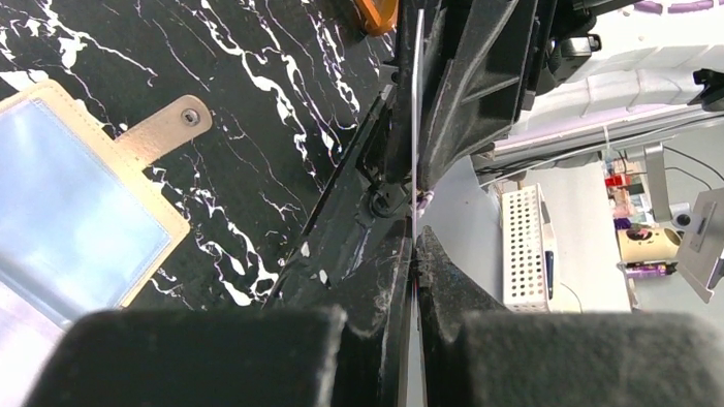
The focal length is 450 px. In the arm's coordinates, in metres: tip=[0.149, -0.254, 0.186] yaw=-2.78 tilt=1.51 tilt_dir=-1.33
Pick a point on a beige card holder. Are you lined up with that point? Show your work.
Beige card holder: pixel (180, 122)
Where the gripper would land if lowered vertically: (98, 295)
Error right in the image: about -0.003 m
Error up in the image: about 0.095 m
Image right, in the arm's axes = (cos(yaw), sin(yaw)) = (cos(-2.78), sin(-2.78)) = (-0.935, -0.354)
Image up, in the arm's axes = (-sin(yaw), cos(yaw)) = (0.354, -0.935)
Move = error right * image right + error up * image up = -0.003 * (-0.935, -0.354) + 0.095 * (0.354, -0.935) = (0.036, -0.088) m
Goal = tip + move = (0.149, -0.254) + (0.036, -0.088) = (0.185, -0.342) m
Length of the move = sqrt(0.036^2 + (-0.088)^2) = 0.095 m
Lined up (within 0.02 m)? 0.095 >= 0.02, so no
